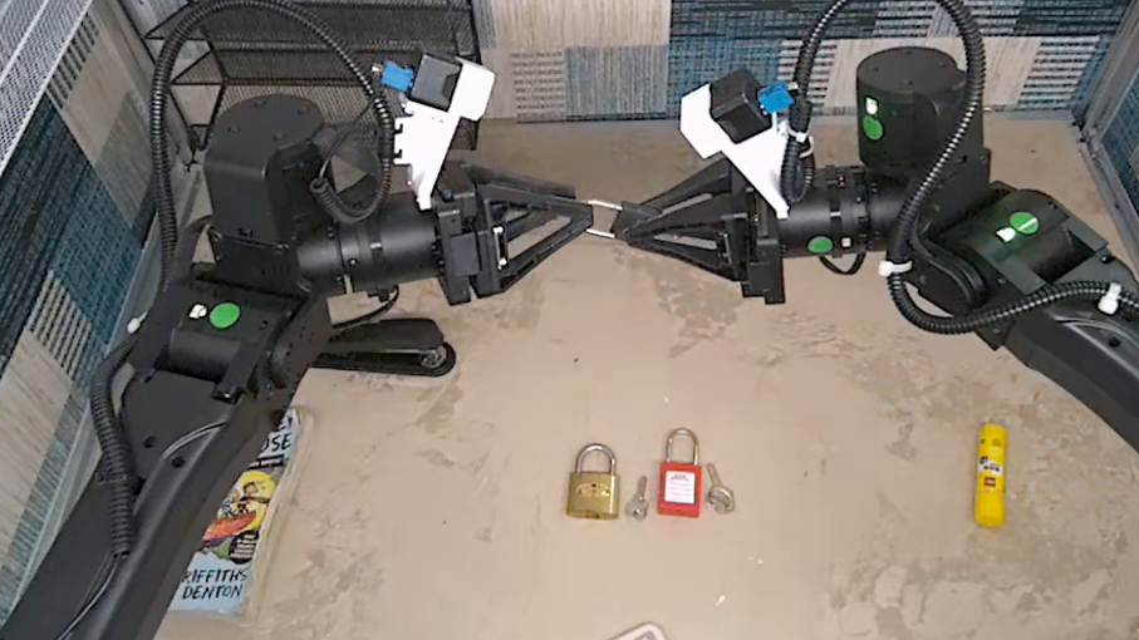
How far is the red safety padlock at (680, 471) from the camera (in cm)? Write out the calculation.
Real size ≈ 9.3 cm
Edge pixels: (680, 424), (680, 518)
Size in the image = 518 − 424 = 94 px
Focal length ≈ 950 px
Distance = focal length × real size ÷ size in the image = 950 × 9.3 ÷ 94 = 94.0 cm
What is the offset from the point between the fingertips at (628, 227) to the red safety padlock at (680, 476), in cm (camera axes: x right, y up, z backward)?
5.5, -23.9, -26.0
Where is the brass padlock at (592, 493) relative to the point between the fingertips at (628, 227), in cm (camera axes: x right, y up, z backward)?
-2.8, -25.4, -25.7
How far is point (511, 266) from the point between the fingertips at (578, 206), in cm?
6.9
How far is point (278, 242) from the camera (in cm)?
51.5
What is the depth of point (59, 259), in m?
0.99
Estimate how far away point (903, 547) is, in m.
0.89
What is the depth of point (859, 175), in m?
0.60
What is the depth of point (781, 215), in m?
0.60
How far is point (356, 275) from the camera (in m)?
0.57
